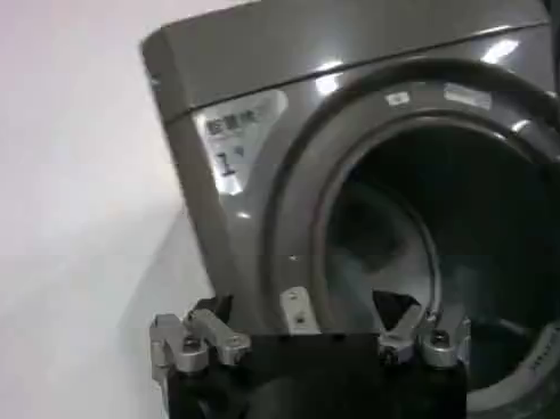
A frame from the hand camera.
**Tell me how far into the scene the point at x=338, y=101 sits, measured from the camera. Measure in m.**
0.505 m

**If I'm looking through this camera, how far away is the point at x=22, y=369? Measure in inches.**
39.6 in

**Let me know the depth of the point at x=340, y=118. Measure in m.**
0.503 m

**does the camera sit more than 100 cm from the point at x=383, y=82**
no

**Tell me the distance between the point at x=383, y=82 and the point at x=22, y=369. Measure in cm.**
113.6 cm

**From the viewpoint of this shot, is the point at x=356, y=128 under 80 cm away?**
yes

